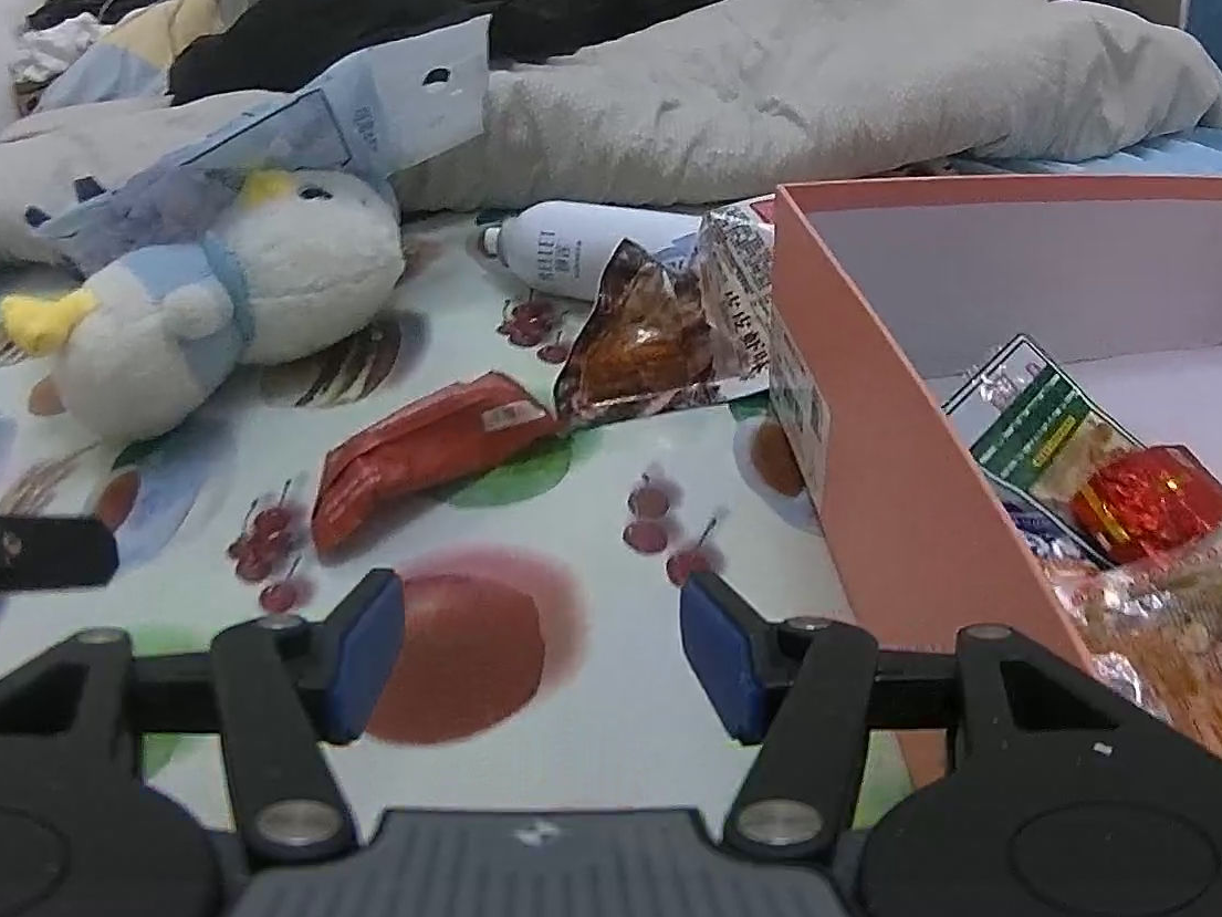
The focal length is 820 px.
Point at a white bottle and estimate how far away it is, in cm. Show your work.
Location: (585, 243)
Edges: (582, 302), (591, 204)
Size in pixels = √((591 - 582)² + (302 - 204)²) = 98 px
Physical size ≈ 6.0 cm
Distance from the camera = focal length · physical size / size in pixels = 820 · 6.0 / 98 = 50.2 cm
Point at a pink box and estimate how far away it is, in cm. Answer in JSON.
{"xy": [884, 393], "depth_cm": 24.8}
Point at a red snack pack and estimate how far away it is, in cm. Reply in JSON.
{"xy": [425, 448], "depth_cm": 37.4}
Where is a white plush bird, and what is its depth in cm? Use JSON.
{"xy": [220, 304], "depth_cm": 41.1}
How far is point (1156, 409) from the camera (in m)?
0.365
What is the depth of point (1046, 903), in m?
0.041
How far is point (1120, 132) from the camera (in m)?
0.635
